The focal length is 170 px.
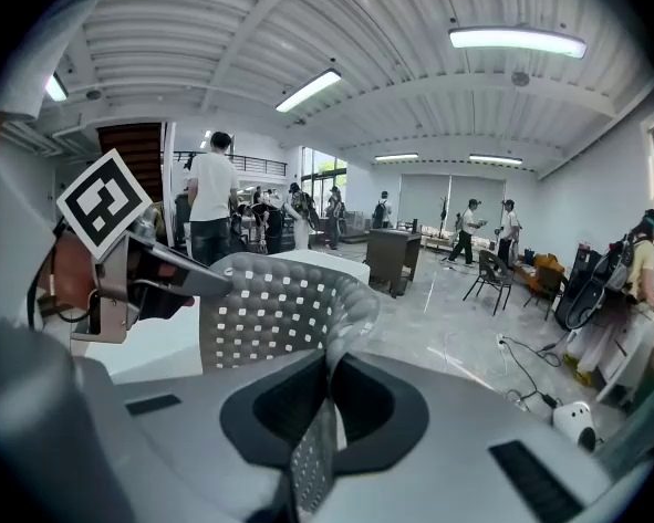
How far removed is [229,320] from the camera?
19.6 cm

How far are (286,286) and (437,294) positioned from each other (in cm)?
229.3

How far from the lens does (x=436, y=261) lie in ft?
11.425

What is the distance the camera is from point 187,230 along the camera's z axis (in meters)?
1.941

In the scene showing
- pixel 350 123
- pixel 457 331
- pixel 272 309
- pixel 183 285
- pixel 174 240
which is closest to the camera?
pixel 183 285

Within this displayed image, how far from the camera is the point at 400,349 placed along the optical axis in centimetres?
108.1

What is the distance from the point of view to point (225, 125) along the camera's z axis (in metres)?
2.200

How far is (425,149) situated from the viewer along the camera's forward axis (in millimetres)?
3434

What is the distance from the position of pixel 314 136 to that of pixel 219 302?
453.5 cm

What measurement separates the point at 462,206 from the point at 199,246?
19.955 ft

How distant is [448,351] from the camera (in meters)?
1.015

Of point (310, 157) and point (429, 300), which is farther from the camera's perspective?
point (310, 157)

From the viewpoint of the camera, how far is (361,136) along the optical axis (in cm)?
338.1

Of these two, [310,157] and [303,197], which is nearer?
[303,197]

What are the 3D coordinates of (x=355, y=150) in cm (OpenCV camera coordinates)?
(82.1, -317.0, 424.2)

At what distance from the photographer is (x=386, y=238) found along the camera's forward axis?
1.757 meters

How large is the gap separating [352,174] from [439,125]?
3.200 metres

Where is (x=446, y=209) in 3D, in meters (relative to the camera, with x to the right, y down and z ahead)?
(3.681, -1.620, 4.394)

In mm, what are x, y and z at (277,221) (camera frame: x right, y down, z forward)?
(-818, -657, 2641)

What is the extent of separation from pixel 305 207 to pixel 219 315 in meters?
3.250

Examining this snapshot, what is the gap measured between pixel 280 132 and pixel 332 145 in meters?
1.561

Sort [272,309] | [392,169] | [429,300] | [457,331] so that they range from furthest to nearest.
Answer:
1. [392,169]
2. [429,300]
3. [457,331]
4. [272,309]

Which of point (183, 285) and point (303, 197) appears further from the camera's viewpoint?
point (303, 197)
